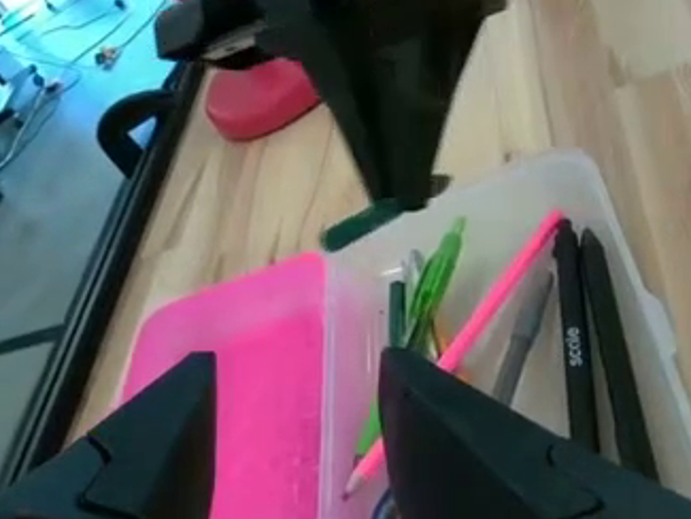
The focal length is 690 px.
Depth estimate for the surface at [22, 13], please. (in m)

Around 4.052 m

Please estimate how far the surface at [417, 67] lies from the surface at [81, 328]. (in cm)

Around 34.9 cm

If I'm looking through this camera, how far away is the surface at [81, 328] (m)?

Around 0.481 m

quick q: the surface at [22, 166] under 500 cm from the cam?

Yes

